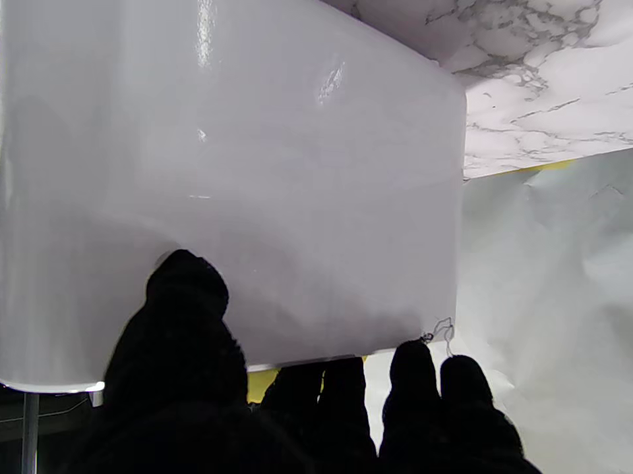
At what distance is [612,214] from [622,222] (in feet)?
0.07

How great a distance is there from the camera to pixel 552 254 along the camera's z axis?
65.4 cm

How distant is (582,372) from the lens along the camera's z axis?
0.58 m

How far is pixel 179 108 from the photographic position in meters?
0.11

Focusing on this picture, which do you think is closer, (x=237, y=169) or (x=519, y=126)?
(x=237, y=169)

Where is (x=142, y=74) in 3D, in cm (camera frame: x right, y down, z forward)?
(-5.0, -4.7, 10.9)

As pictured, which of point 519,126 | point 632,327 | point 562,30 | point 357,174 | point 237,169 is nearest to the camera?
point 237,169

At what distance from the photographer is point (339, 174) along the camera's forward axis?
14.3 centimetres

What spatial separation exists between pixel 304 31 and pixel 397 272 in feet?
0.34

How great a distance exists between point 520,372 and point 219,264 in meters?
0.74

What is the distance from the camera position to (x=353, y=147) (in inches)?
5.79

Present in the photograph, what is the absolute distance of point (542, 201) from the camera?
0.67m

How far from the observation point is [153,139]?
0.362 feet

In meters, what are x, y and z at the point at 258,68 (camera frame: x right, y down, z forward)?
(-0.019, -0.058, 0.127)

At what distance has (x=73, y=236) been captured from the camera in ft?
0.34

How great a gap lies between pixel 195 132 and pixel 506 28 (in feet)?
0.56

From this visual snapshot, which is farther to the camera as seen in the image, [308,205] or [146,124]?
[308,205]

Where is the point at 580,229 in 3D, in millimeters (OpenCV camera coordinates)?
(487, -14, 634)

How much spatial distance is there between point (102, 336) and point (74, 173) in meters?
0.05

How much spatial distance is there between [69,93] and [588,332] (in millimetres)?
764

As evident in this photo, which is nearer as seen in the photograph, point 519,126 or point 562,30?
point 562,30

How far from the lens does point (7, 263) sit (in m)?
0.10

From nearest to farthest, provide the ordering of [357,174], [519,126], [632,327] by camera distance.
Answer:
[357,174], [519,126], [632,327]
